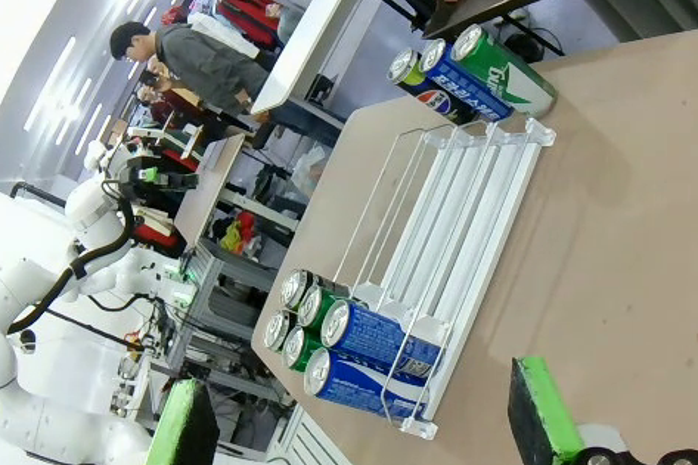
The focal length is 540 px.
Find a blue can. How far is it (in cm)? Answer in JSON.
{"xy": [447, 73], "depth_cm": 64.3}
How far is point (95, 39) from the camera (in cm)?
384.4
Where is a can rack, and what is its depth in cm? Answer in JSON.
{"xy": [461, 179], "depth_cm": 71.2}
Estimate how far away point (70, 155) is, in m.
4.251
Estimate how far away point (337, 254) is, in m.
0.963
